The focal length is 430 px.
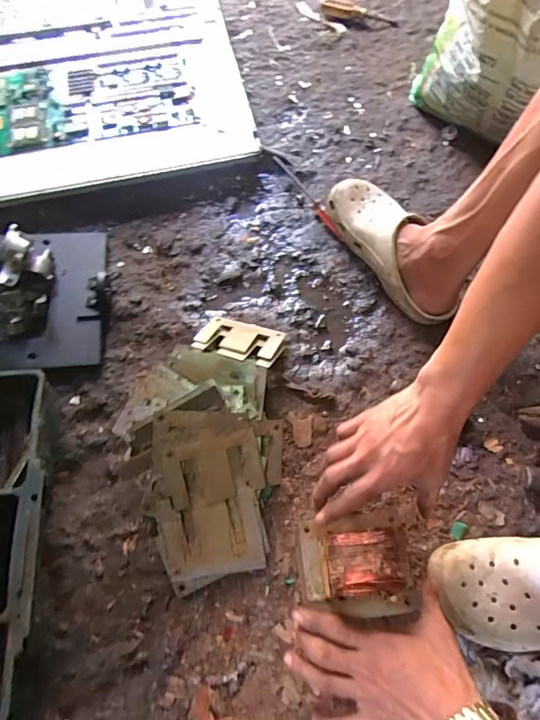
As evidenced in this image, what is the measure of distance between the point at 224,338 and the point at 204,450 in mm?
172

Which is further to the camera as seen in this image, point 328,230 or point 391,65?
point 391,65

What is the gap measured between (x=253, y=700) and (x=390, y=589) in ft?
0.72

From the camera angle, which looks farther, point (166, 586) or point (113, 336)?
point (113, 336)

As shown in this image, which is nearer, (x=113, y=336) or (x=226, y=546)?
(x=226, y=546)

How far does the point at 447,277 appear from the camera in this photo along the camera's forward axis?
1.893ft

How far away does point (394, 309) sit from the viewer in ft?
2.15

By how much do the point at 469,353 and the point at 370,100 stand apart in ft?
2.13

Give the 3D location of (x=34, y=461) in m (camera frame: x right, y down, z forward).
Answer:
(-0.269, 0.117, 0.497)

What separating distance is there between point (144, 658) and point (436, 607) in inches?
12.73

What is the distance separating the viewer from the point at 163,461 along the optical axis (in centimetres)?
52.4

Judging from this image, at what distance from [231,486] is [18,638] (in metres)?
0.26

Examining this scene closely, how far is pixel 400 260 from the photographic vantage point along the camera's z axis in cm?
60.2

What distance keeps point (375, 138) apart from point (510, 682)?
0.81 meters

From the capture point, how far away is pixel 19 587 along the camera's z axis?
451 millimetres

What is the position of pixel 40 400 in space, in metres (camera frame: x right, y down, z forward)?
(-0.286, 0.051, 0.542)

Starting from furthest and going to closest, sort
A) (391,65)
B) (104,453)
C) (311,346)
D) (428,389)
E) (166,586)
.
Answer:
(391,65), (311,346), (104,453), (166,586), (428,389)

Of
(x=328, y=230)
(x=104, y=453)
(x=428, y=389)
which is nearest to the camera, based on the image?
(x=428, y=389)

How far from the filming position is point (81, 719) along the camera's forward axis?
46.4 centimetres

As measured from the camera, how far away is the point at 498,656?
0.47 m

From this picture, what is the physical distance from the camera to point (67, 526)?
1.773ft

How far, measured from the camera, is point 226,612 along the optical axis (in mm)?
513

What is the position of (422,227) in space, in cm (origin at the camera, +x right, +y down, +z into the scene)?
(20.5, -17.7, 58.2)
